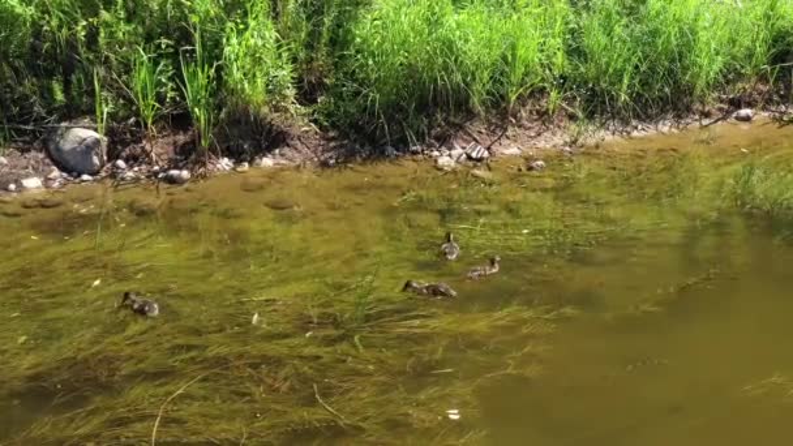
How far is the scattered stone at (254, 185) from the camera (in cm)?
730.5
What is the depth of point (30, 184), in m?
7.281
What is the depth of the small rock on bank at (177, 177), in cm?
736.3
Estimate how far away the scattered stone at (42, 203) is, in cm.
700.8
